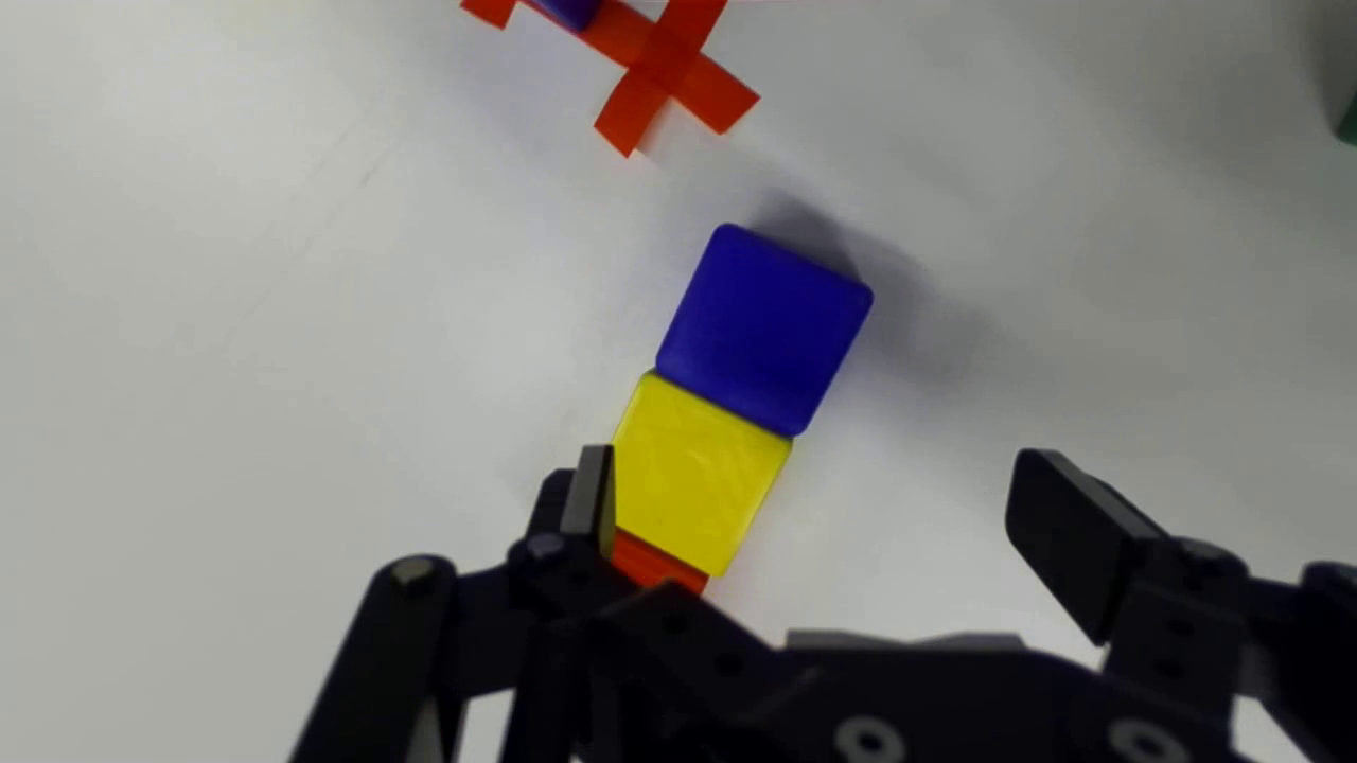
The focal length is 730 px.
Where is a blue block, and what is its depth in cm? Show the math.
Pixel: (770, 316)
Edge pixels: (686, 293), (837, 368)
Size in the image = √((837 - 686)² + (368 - 293)²) = 169 px
Real size ≈ 4.8 cm
Depth = focal length × real size / size in the image = 730 × 4.8 / 169 = 20.7 cm
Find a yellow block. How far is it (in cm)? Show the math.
Pixel: (700, 459)
Edge pixels: (614, 440), (756, 511)
Size in the image = √((756 - 614)² + (511 - 440)²) = 159 px
Real size ≈ 4.8 cm
Depth = focal length × real size / size in the image = 730 × 4.8 / 159 = 22.0 cm
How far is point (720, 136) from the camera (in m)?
0.250
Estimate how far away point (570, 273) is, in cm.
26.9
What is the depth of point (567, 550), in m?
0.113
